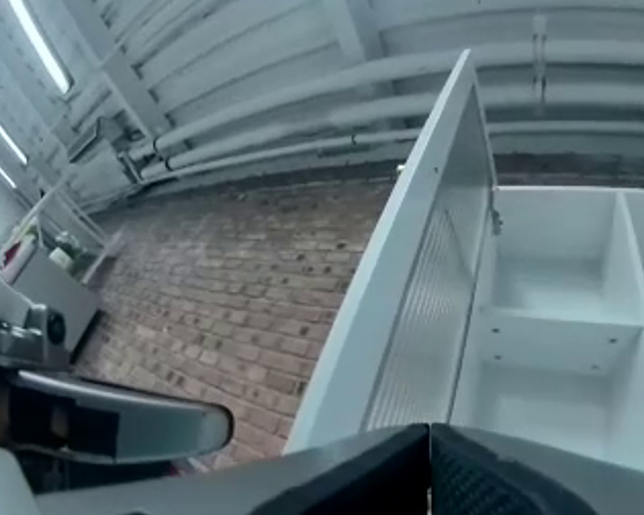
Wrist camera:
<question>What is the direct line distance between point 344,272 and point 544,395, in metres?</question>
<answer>roughly 0.731 metres</answer>
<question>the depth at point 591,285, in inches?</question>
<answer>roughly 21.1 inches</answer>
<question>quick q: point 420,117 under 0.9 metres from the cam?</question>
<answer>nope</answer>
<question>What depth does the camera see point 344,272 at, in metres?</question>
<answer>roughly 1.064 metres</answer>
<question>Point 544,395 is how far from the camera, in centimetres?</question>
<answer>roughly 45.8 centimetres</answer>
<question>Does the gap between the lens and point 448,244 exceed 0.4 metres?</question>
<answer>nope</answer>
